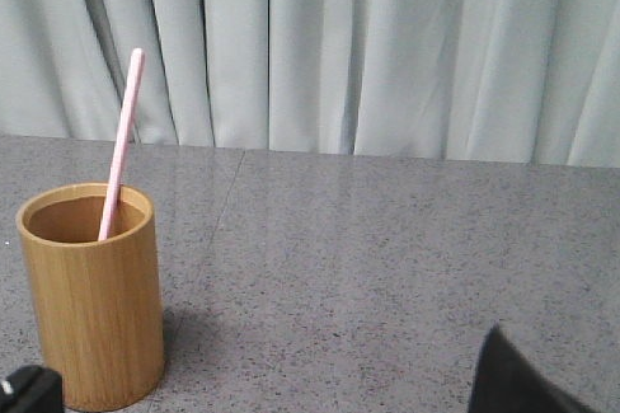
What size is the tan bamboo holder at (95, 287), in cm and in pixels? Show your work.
Actual span ≈ 15.0 cm
Edges: (79, 185), (122, 406)
Span in pixels = √((122 − 79)² + (406 − 185)²) = 225 px
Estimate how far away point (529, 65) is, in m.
0.711
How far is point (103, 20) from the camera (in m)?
0.747
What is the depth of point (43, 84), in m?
0.806
